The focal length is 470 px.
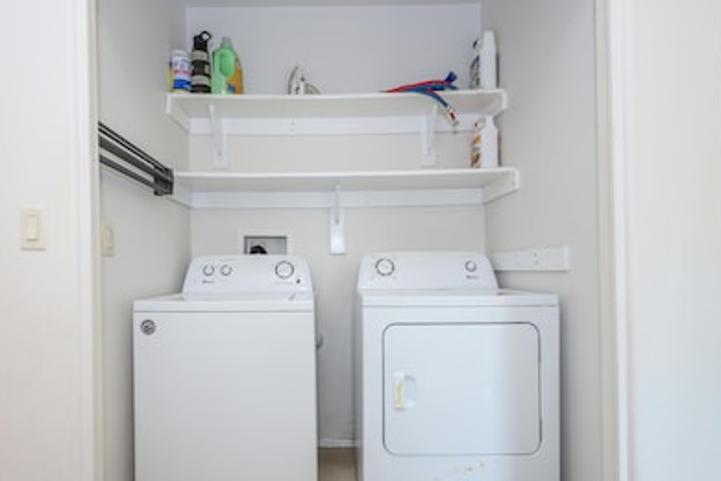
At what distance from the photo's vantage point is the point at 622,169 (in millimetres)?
1236

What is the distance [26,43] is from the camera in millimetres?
1146

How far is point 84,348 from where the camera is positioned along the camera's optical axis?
1134 mm

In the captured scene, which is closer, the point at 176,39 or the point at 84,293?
the point at 84,293

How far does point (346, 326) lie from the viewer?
2.37 meters

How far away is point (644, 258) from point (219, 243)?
1784 millimetres

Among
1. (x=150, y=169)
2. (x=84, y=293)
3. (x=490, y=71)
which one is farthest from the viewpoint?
(x=490, y=71)

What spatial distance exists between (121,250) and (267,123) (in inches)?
40.2

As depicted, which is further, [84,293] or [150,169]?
[150,169]

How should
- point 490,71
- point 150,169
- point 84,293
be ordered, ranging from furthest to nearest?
point 490,71
point 150,169
point 84,293

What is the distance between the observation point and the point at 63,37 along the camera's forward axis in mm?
1154

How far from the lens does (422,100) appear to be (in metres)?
2.15

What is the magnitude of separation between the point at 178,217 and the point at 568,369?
1.71 metres

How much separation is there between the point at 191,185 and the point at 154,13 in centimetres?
73

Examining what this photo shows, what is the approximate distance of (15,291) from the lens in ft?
3.68

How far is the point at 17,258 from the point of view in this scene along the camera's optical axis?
1.13 meters

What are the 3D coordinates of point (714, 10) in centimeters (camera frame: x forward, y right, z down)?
(124, 86, -56)

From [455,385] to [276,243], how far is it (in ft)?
3.77

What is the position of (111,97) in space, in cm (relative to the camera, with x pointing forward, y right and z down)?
(155, -85, -48)

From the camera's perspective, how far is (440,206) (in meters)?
2.38

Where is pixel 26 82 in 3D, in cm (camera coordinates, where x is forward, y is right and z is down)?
(114, -85, -40)

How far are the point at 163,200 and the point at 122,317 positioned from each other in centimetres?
58

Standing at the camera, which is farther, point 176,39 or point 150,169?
point 176,39
